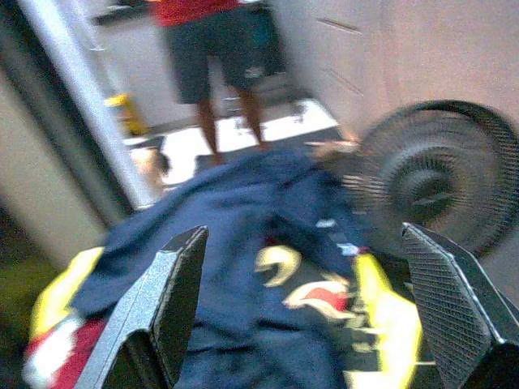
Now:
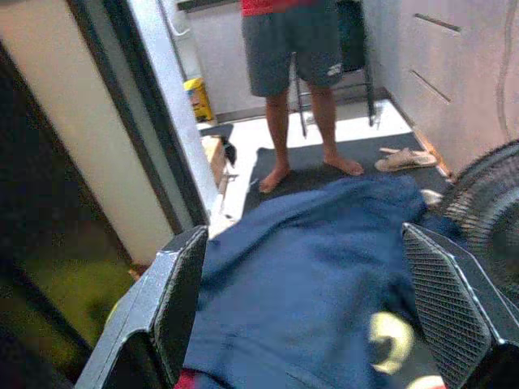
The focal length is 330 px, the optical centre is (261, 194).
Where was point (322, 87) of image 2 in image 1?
[242, 88]
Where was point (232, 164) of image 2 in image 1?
[166, 173]
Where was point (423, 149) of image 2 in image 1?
[347, 139]
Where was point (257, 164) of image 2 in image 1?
[197, 171]
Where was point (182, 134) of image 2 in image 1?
[111, 147]
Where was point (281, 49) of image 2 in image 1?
[201, 57]
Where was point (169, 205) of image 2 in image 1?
[106, 217]
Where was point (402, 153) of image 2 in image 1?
[327, 144]
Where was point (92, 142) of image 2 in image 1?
[13, 162]
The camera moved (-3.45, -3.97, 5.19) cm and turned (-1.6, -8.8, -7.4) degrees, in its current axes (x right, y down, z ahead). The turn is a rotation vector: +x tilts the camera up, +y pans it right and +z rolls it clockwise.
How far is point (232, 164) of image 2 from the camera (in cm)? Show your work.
Same point in image 1: (166, 173)
Lens distortion: small
Corrected for the turn = (166, 173) rotated by (1.6, 8.8, 7.4) degrees = (223, 156)
Disparity in x = 223 - 232 = -9 px, too small to triangulate
Depth ≈ 142.2 cm
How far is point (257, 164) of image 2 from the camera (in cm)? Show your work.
Same point in image 1: (197, 171)
Lens distortion: small
Corrected for the turn = (197, 171) rotated by (1.6, 8.8, 7.4) degrees = (252, 157)
Disparity in y = 157 - 164 = -7 px, too small to triangulate
Depth ≈ 146.7 cm
